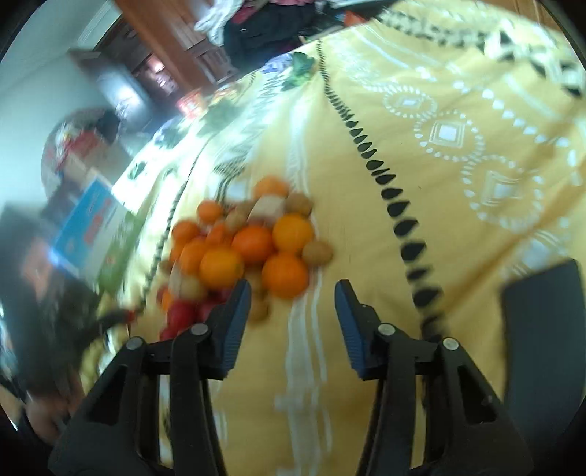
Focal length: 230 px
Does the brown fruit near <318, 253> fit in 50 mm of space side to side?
yes
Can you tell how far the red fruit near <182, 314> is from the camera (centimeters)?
about 17.1 cm
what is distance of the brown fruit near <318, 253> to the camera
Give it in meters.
about 0.165 m
